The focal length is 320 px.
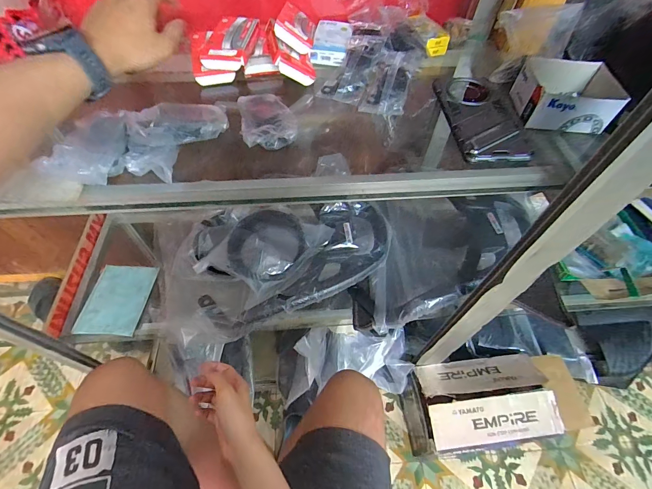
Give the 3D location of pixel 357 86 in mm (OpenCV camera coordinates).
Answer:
(43, -215, 441)

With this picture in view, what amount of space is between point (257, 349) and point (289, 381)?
5.17 inches

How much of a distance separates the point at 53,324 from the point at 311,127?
2.324 feet

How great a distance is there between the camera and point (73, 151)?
1.055ft

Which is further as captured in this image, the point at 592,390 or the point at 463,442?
the point at 592,390

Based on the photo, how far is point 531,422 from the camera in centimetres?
75.0

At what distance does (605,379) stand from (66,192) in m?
1.350

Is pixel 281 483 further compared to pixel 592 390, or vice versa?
pixel 592 390

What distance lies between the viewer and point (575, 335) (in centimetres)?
95.1

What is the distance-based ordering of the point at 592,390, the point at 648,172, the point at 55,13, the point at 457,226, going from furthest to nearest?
1. the point at 592,390
2. the point at 457,226
3. the point at 55,13
4. the point at 648,172

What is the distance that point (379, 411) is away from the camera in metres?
0.539

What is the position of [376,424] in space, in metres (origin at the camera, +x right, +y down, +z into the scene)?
(0.082, 0.289, 0.519)

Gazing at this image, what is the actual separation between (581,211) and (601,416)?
3.208ft

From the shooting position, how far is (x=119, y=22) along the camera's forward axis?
336mm

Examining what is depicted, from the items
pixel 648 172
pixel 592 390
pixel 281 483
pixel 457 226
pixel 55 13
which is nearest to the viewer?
pixel 648 172

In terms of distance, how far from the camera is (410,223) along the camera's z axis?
0.746 meters

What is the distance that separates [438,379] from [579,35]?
0.724 meters

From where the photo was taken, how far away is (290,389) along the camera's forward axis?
0.915 m

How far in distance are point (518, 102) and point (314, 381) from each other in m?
0.738

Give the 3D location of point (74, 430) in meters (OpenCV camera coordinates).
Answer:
(-0.360, 0.267, 0.463)

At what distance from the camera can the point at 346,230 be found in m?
0.649

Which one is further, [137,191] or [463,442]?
[463,442]

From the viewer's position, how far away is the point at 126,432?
486 millimetres
